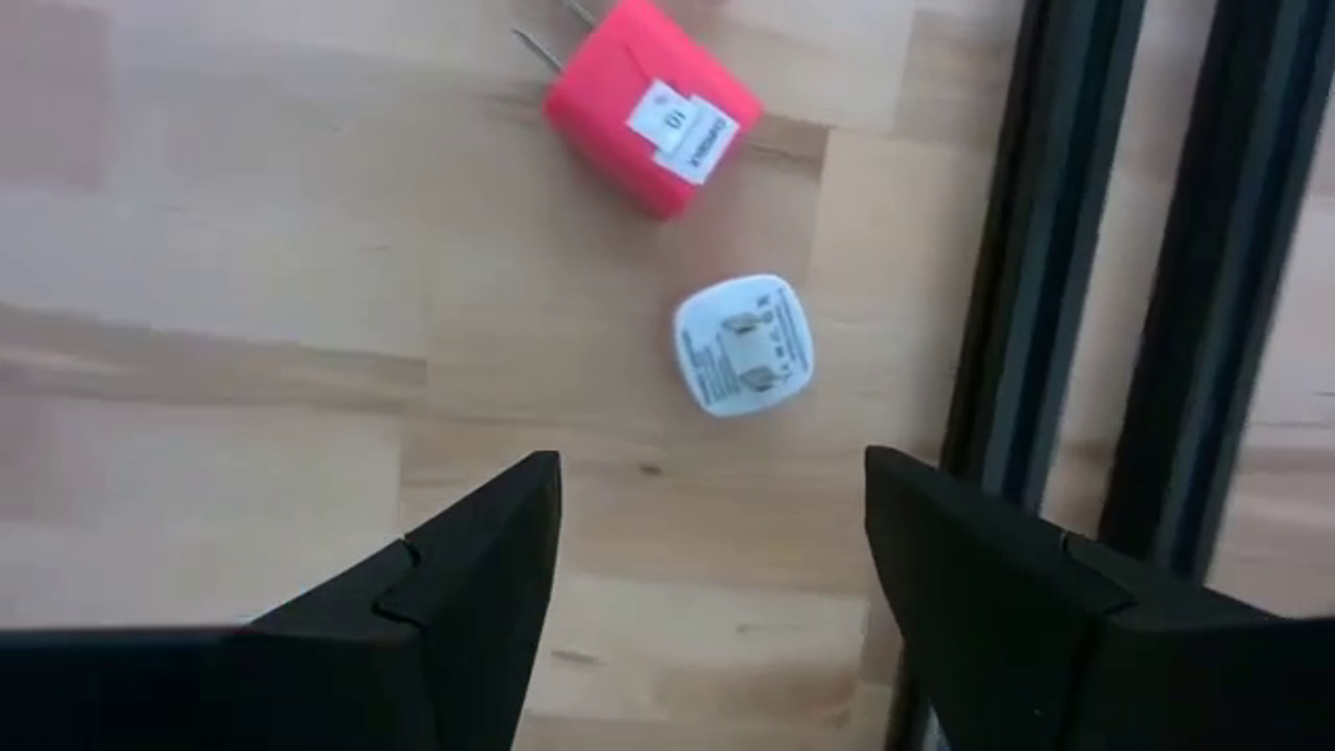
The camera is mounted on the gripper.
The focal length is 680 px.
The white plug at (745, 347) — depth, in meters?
0.154m
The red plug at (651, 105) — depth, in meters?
0.145m
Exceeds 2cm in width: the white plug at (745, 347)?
Yes
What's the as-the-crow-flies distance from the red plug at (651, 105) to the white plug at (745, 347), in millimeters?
56mm
